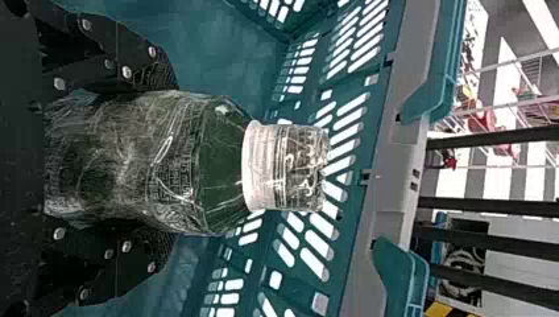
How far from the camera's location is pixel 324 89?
0.921 ft

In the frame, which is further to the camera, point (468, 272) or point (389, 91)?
point (468, 272)

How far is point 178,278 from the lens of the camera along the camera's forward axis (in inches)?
12.00

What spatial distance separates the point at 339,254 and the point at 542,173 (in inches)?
151.79

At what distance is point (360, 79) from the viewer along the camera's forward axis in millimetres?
245

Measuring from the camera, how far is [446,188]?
2.022 meters

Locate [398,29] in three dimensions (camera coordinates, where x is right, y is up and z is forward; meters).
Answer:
(0.089, 0.099, 0.221)

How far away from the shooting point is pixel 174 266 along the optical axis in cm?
30.3

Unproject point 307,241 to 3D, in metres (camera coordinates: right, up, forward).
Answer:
(0.018, -0.062, 0.214)

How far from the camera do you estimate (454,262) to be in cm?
173.2

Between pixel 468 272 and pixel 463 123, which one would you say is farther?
pixel 463 123

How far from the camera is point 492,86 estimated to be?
8.484 ft

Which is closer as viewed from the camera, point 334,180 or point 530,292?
point 334,180

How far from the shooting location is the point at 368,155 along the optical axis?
19.7 cm

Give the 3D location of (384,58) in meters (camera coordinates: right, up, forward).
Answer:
(0.078, 0.076, 0.220)

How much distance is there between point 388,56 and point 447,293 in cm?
189.8

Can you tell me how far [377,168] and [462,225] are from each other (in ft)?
6.284

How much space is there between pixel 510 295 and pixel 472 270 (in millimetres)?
667

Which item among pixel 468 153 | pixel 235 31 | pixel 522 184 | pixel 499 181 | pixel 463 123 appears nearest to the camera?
pixel 235 31

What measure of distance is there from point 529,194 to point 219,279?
3625 mm

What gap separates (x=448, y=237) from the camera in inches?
41.34

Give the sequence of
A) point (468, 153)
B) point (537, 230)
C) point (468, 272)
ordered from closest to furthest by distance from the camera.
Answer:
1. point (468, 272)
2. point (537, 230)
3. point (468, 153)

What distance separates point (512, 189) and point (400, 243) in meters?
3.273
